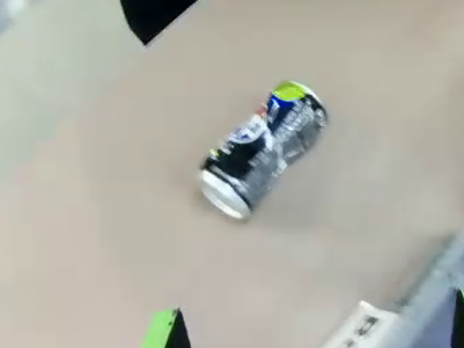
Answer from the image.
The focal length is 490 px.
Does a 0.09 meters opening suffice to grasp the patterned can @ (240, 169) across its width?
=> yes
